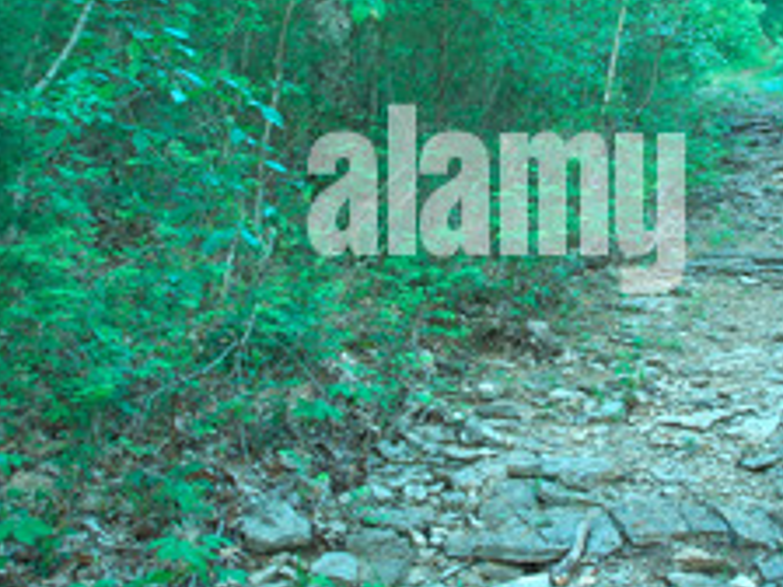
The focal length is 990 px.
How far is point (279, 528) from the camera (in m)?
4.113
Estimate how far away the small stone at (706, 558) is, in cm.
414.5
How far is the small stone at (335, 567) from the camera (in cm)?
397.9
